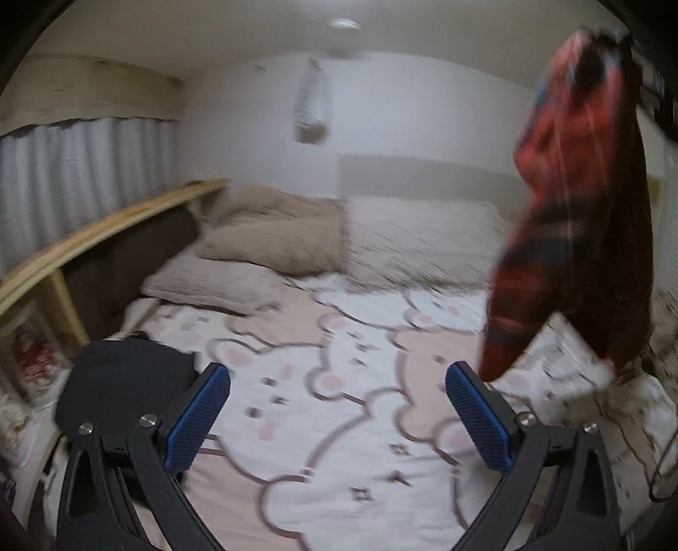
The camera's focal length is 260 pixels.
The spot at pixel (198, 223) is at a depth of 38 in.
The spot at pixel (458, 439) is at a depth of 14 in.
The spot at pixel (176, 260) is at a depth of 30 in.
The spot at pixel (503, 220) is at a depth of 42 in.
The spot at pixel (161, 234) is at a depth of 29 in.
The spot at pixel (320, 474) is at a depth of 13 in.
